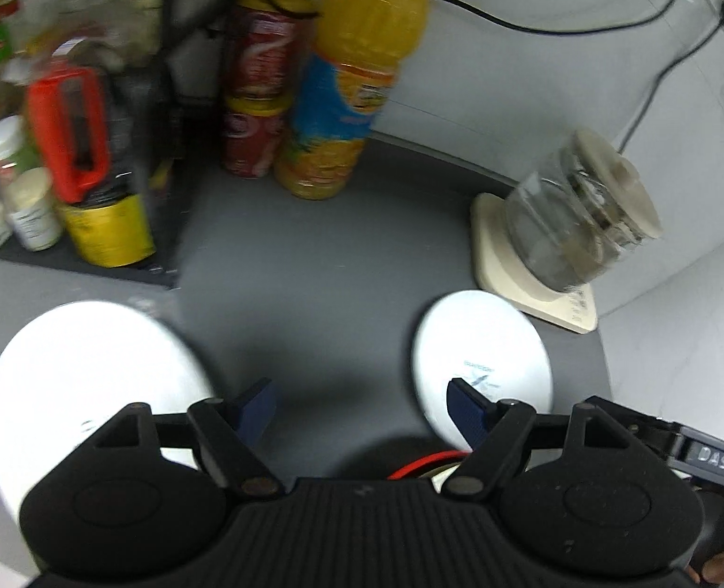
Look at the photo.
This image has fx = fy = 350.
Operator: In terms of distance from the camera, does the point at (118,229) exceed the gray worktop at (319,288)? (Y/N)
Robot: N
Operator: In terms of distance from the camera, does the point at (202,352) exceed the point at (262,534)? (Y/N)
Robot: Y
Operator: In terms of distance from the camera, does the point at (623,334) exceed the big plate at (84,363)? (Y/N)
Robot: Y
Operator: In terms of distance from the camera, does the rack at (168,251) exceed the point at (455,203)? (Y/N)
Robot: N
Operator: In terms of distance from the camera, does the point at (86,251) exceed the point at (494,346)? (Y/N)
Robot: N
